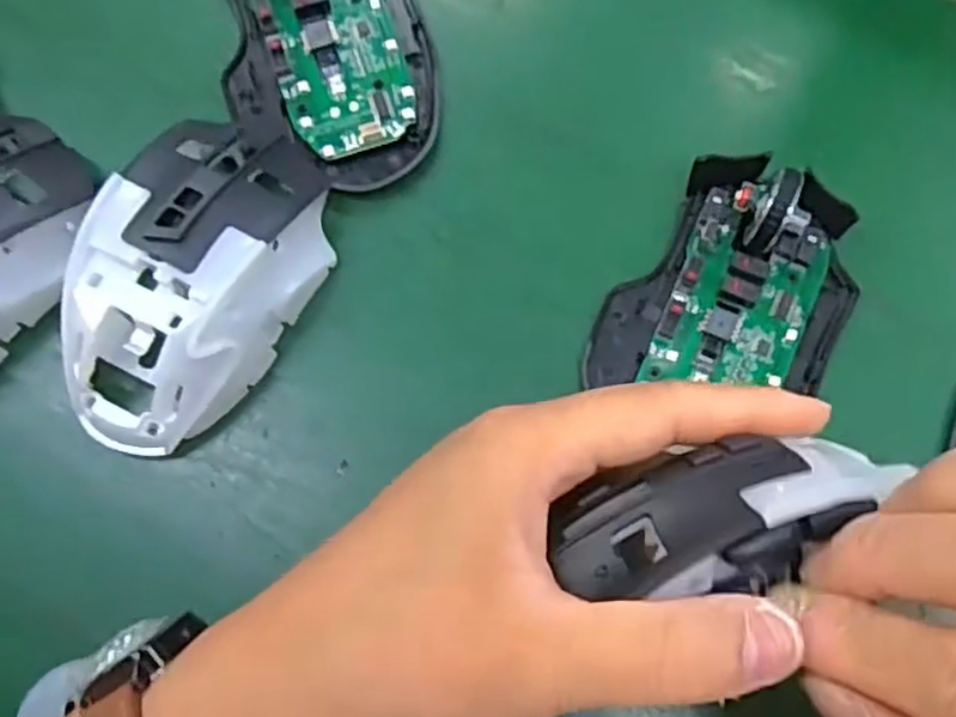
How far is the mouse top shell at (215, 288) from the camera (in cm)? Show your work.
Edges: (288, 136), (95, 440)
Real size ≈ 11.6 cm
Size in pixels = sqrt((288 - 95)^2 + (440 - 136)^2) = 360 px
Focal length ≈ 820 px
Depth = focal length * real size / size in pixels = 820 * 11.6 / 360 = 26.4 cm
